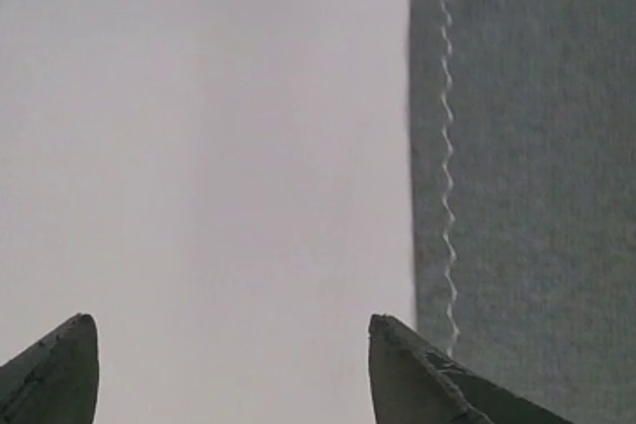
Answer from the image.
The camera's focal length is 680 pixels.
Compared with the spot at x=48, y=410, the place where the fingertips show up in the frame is higher.
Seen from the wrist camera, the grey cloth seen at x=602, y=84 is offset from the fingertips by 0.22 m right.
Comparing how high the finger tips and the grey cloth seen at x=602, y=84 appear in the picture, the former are lower.
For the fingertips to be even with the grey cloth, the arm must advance 0.26 m.
